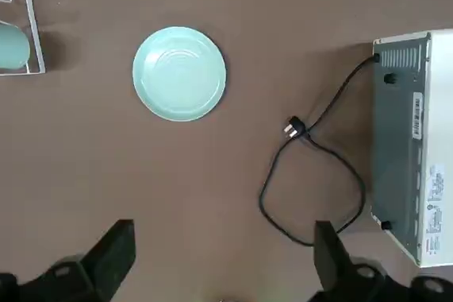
Give a pixel on a green plate, and its distance along the optical axis in metres. column 179, row 74, 0.620 m
